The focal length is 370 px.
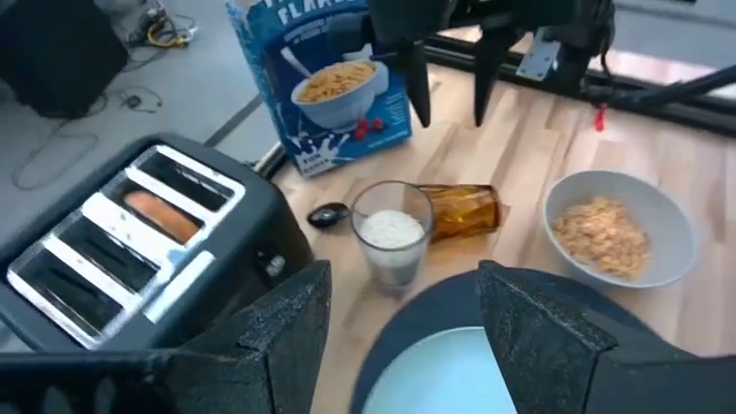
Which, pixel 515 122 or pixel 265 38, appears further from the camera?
pixel 515 122

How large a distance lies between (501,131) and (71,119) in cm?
249.2

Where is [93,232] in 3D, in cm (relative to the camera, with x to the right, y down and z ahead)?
(-28.6, 2.3, 38.0)

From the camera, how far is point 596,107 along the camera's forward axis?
2.178ft

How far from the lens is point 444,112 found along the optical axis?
2.227 ft

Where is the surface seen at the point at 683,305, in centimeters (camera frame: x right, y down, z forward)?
(38.3, 11.6, 45.1)

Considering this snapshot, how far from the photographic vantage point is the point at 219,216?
0.374 metres

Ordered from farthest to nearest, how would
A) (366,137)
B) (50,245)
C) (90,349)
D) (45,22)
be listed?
(45,22) → (366,137) → (50,245) → (90,349)

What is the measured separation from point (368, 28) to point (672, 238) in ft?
1.466

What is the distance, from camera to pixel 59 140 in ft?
6.655

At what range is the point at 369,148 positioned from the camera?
1.992ft

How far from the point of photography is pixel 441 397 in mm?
405

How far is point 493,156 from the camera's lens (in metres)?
0.612

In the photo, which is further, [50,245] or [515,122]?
[515,122]

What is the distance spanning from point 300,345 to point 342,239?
46.1cm

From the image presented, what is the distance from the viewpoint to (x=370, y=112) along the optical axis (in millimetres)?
570

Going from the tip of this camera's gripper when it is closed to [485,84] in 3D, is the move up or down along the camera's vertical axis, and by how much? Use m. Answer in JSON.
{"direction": "up", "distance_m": 0.118}

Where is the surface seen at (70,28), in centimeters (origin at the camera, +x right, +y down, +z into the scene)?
(-164.5, -99.8, 201.6)

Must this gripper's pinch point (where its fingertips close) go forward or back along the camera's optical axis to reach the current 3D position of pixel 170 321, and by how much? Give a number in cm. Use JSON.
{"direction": "forward", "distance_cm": 20.4}

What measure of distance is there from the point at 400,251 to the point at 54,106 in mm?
2573

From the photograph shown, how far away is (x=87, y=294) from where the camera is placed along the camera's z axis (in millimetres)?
342

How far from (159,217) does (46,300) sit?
0.387ft

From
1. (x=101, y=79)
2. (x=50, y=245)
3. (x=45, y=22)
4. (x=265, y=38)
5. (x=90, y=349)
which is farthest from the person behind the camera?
(x=101, y=79)

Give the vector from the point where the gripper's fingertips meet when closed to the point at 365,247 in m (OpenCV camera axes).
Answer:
(-0.016, 0.019, 0.268)

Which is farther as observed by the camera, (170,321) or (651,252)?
(651,252)

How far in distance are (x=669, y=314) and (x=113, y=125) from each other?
2.501 meters

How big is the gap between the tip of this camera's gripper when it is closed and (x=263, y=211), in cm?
28.7
